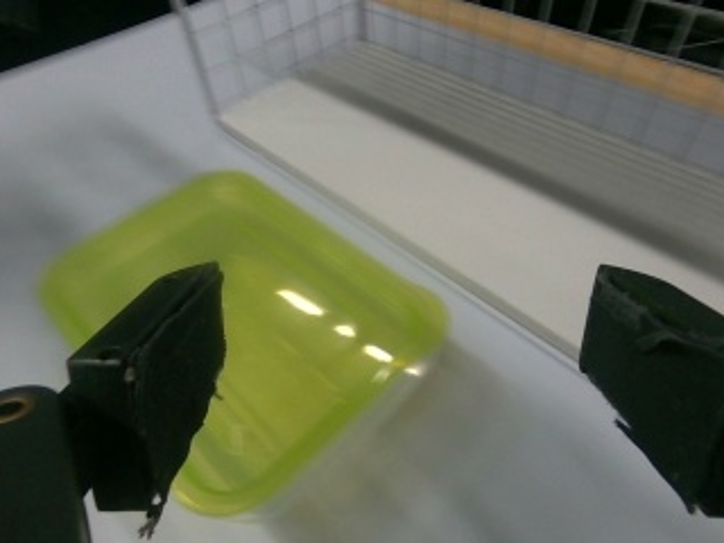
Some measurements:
the box at (250, 329) camera range:
24.6 cm
closer to camera (pixel (308, 363) vs pixel (28, 102)):
pixel (308, 363)
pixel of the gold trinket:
no gold trinket in view
camera range to pixel (315, 401):
21.9 cm
